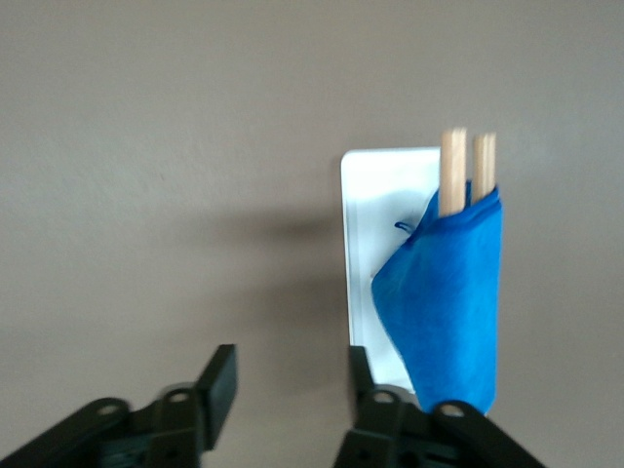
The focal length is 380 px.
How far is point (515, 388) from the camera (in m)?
0.413
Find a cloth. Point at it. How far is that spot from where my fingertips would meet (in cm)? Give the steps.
Where the fingertips would meet: at (291, 381), depth ≈ 16.4 cm
Cloth: at (436, 288), depth ≈ 24.0 cm
Ahead = object depth - fingertip depth = 24.0 - 16.4 = 7.6 cm
Right of the fingertips ≈ 8.8 cm
Down from the fingertips ≈ -3.0 cm
Straight-line distance = √(ahead² + right² + down²) = √(7.6² + 8.8² + (-3.0)²) = 12.0 cm
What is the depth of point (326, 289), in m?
0.360
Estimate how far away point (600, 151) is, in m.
0.402
